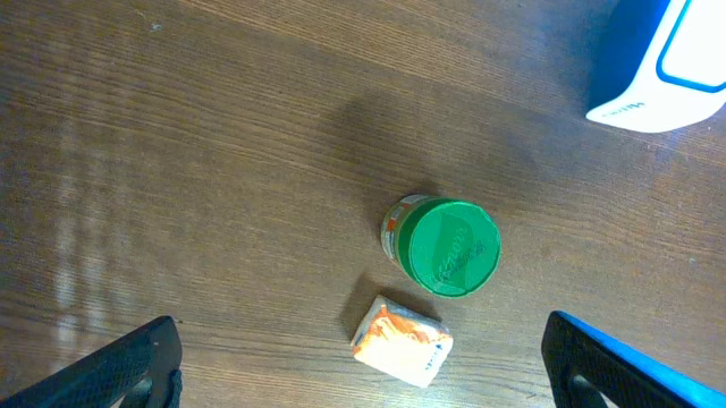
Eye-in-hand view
Q1. From the fingertips, how far forward (along the gripper axis) is the green-lidded container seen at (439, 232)? No need to be exact.
A1. roughly 138 mm

Q2. Which way to the green-lidded container from the tool tip, left or right?
A2. right

